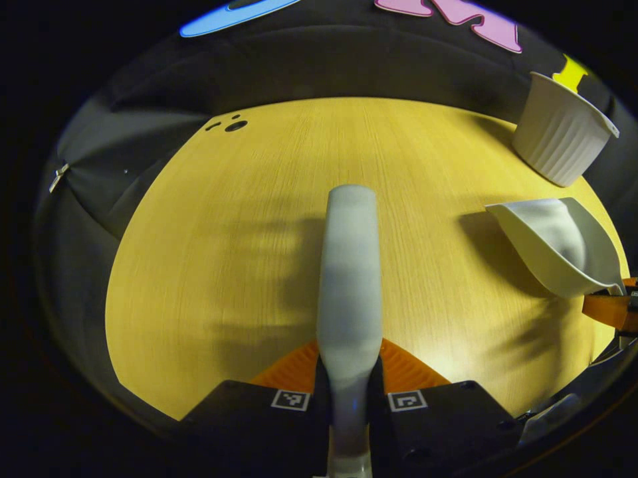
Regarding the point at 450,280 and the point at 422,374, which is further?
the point at 450,280

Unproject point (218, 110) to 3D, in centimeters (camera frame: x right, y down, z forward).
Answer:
(-33.8, -46.0, 50.4)

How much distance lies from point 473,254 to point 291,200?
232 mm

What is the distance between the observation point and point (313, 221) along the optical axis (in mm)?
242

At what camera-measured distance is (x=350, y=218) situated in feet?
0.456

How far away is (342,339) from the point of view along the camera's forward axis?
10.0 cm

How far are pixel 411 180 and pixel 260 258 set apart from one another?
0.743 feet

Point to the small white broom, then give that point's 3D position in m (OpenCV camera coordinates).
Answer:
[348,279], at (0.016, 0.026, 0.116)

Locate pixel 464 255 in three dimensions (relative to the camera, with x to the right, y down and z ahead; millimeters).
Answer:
(158, 21, 192)

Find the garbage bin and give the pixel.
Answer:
(559,136)

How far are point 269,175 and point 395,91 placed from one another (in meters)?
0.482

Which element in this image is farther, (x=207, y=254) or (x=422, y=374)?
(x=207, y=254)

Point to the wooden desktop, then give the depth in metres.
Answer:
[240, 265], 0.220 metres

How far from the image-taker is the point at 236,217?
261 millimetres

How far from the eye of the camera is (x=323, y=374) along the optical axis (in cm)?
9.1

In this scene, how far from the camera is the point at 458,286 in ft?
0.575

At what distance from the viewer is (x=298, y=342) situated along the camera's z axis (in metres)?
0.170

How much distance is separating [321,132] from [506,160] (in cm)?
38.9

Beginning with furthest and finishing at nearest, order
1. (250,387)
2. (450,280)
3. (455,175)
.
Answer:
(455,175)
(450,280)
(250,387)

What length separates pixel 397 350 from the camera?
0.358 ft

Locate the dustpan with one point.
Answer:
(556,245)
